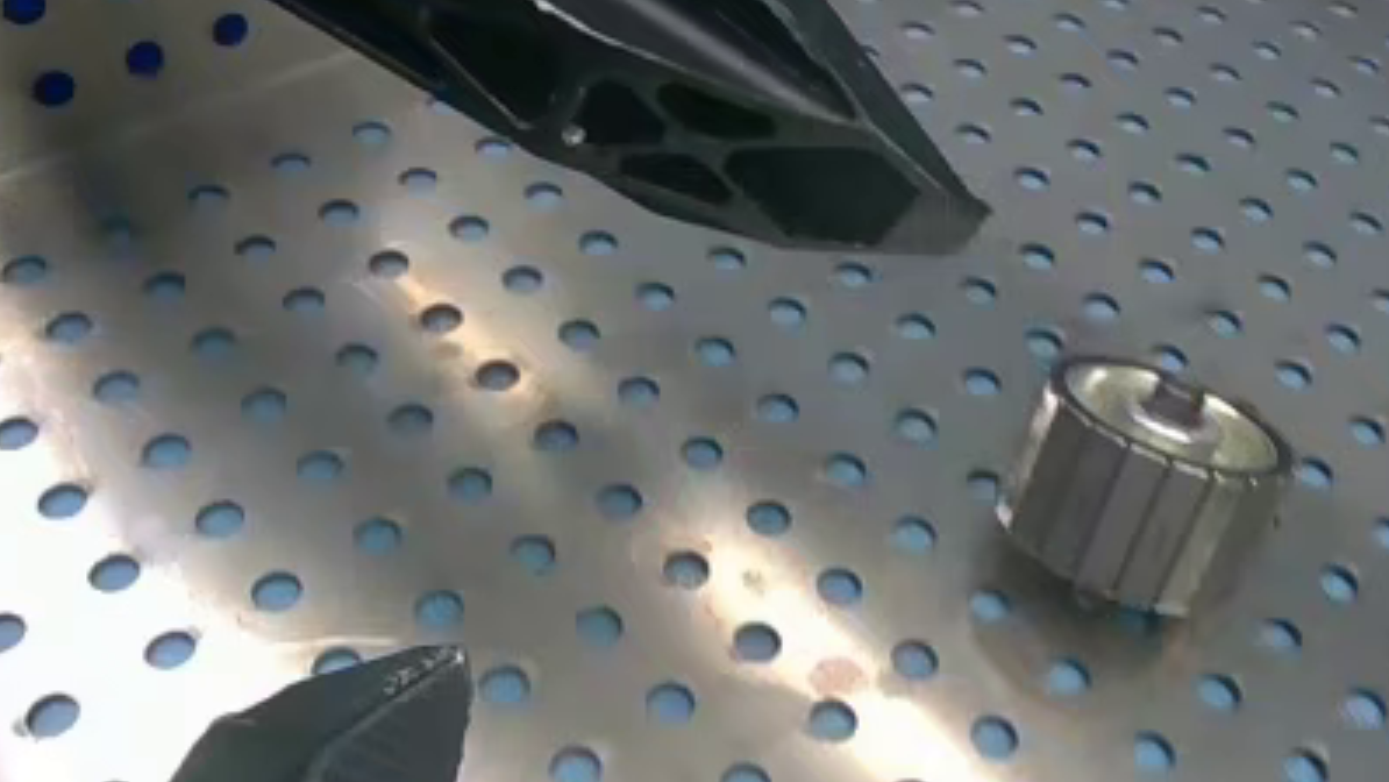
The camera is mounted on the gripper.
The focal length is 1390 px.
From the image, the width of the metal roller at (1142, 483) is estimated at 0.034 meters.
